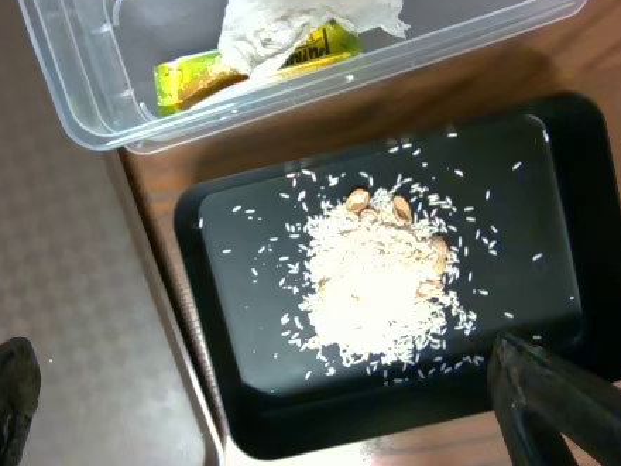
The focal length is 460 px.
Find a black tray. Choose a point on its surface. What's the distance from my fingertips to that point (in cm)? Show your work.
Where the fingertips would meet: at (253, 378), depth: about 9.5 cm
Black tray: at (566, 295), depth: about 32.6 cm
Ahead = object depth - fingertip depth = 32.6 - 9.5 = 23.1 cm
Right of the fingertips: about 22.4 cm
Down from the fingertips: about 2.7 cm
Total distance = sqrt(ahead^2 + right^2 + down^2) = sqrt(23.1^2 + 22.4^2 + 2.7^2) = 32.3 cm
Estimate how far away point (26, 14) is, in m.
0.21
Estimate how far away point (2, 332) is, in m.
0.33
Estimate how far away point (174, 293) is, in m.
0.33
